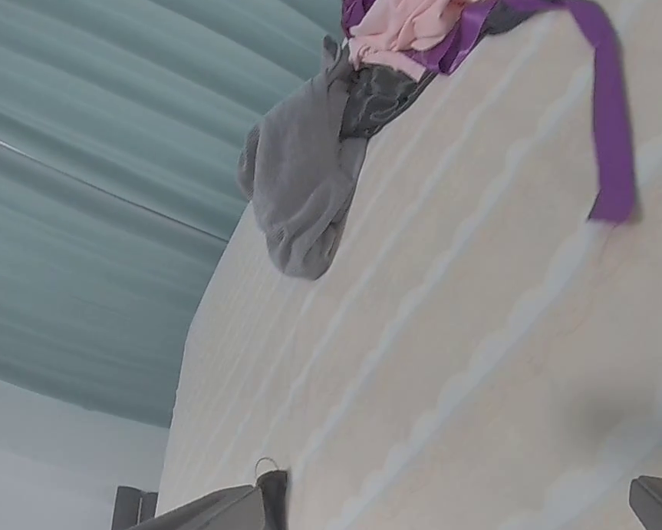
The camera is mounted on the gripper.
Of the point at x=600, y=247 and the point at x=355, y=392, the one sitting further away is the point at x=355, y=392.
The depth of the point at x=137, y=101 is 1.490 m.
In this image, the depth of the point at x=93, y=356 is roughly 2.223 m.
Along the depth axis, the point at x=77, y=385 lies beyond the point at x=518, y=357 by 2.194 m.
